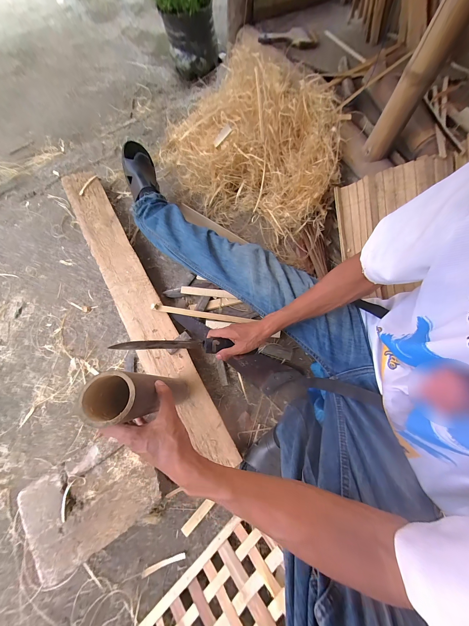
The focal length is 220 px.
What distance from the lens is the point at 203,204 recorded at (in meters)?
0.835

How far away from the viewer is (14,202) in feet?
2.738

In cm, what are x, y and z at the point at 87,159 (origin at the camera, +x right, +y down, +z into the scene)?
(-58.9, -61.6, 88.8)

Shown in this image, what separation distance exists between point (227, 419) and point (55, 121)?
148.8 centimetres

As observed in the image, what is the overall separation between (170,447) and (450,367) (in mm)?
361

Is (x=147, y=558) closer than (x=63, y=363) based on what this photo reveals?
Yes

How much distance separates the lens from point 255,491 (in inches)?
10.67

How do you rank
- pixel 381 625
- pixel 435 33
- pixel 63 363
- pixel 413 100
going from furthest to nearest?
pixel 63 363 → pixel 413 100 → pixel 435 33 → pixel 381 625

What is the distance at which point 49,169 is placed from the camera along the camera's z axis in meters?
0.864

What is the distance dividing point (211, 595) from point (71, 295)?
882 millimetres

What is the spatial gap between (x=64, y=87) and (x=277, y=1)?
1.029m

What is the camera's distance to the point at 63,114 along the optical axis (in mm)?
1030

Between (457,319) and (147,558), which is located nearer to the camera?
(457,319)

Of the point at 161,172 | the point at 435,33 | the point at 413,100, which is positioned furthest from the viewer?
the point at 161,172

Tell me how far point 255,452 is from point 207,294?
0.465m

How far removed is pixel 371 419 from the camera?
1.197ft

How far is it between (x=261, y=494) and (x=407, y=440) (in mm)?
225

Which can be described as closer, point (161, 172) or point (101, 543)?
point (101, 543)

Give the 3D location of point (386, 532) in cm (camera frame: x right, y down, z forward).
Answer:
(15.7, 22.7, 22.9)

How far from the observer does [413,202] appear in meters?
0.323

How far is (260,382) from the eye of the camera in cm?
63.9

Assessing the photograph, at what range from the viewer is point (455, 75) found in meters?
0.732

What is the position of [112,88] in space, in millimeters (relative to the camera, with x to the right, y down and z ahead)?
(-587, -1083, 1068)
